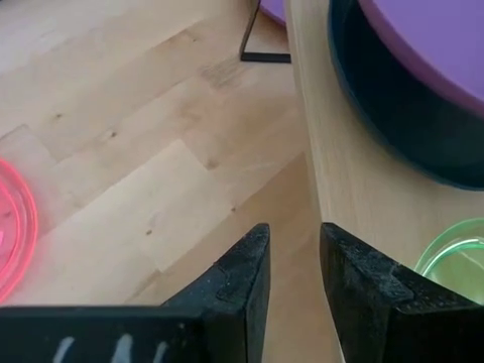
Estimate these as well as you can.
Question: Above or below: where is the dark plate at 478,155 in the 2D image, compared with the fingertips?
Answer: Above

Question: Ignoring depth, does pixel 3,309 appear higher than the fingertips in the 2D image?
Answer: No

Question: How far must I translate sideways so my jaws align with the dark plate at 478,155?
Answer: Right: 137 millimetres

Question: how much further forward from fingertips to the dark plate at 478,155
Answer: Approx. 125 millimetres

